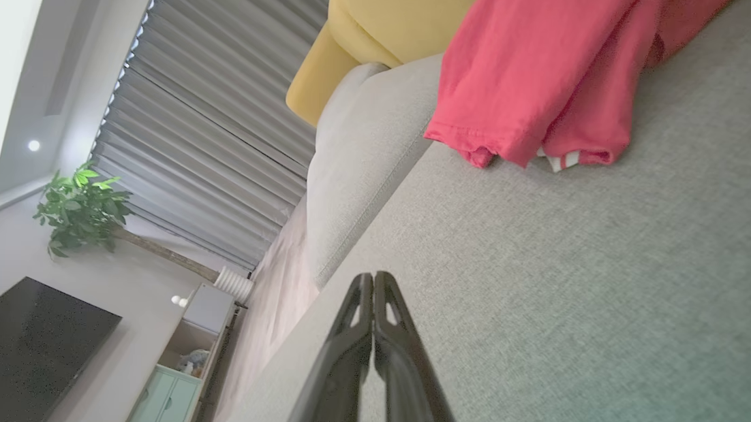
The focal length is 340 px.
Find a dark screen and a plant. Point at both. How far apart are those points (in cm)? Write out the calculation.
Dark screen: at (16, 371), depth ≈ 185.9 cm
Plant: at (80, 205), depth ≈ 270.8 cm
Offset across the image ≈ 114.8 cm
Depth offset = 270.8 - 185.9 = 84.9 cm
Distance = √(offset across the image² + depth offset²) = √(114.8² + 84.9²) = 142.8 cm
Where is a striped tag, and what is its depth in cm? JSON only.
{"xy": [555, 161], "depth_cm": 18.6}
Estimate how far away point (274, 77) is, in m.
3.162
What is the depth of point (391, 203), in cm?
39.9
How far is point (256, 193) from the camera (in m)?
3.698
